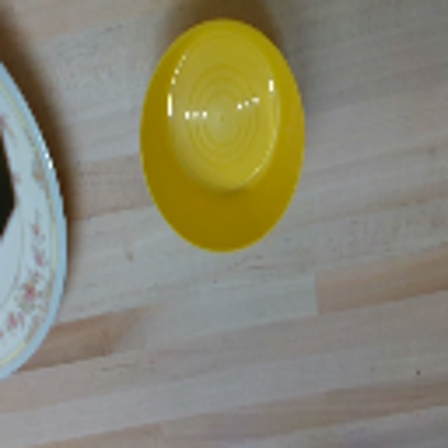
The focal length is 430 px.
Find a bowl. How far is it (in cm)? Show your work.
Pixel: (222, 134)
Endpoints: (141, 136), (302, 136)
Apparent size = 302 − 141 = 161 px
Real size ≈ 12.4 cm
Depth = focal length × real size / apparent size = 430 × 12.4 / 161 = 33.1 cm
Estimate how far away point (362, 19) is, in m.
0.329
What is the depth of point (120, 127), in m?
0.356
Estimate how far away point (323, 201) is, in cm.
37.3
